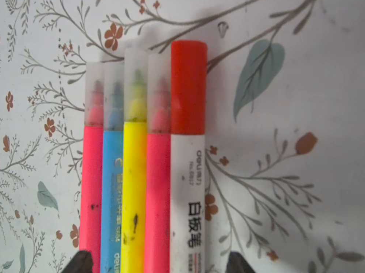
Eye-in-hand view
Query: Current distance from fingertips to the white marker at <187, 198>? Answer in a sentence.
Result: That's about 0.027 m.
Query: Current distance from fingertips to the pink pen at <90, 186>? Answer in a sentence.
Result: That's about 0.069 m.
